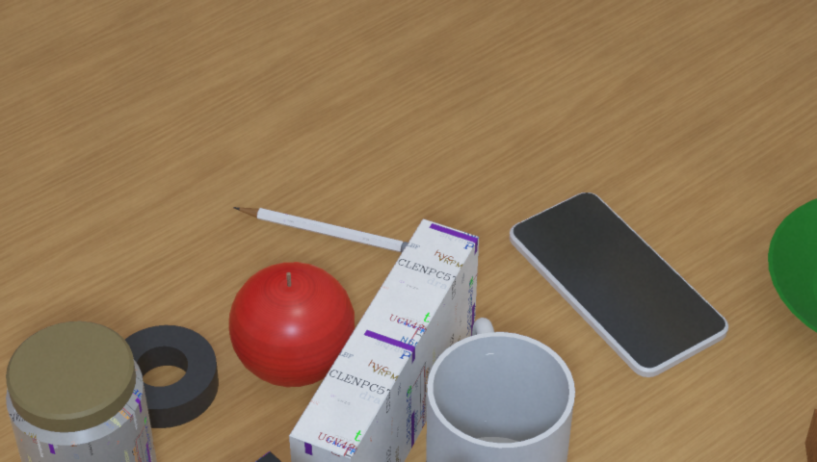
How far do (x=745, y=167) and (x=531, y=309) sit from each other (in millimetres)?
205

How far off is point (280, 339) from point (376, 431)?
10.1cm

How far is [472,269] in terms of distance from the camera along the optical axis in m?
1.030

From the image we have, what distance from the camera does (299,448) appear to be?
0.922 m

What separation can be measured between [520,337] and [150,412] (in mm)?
233

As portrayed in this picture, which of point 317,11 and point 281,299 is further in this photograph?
point 317,11

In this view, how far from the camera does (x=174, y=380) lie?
106.0 centimetres

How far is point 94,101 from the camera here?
1240 mm

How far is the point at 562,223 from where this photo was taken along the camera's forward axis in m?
1.144

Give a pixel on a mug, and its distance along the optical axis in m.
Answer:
(498, 400), 1.000 m

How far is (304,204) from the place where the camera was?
1.167 metres

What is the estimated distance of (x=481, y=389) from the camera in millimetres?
991

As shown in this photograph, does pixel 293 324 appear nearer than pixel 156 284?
Yes

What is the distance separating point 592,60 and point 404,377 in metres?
0.404

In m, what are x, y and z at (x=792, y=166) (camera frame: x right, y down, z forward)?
(0.269, -0.045, 1.194)

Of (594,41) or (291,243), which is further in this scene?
(594,41)

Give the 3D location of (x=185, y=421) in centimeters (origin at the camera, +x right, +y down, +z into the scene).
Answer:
(-13.6, 11.6, 103.5)

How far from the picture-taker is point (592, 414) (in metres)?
1.043
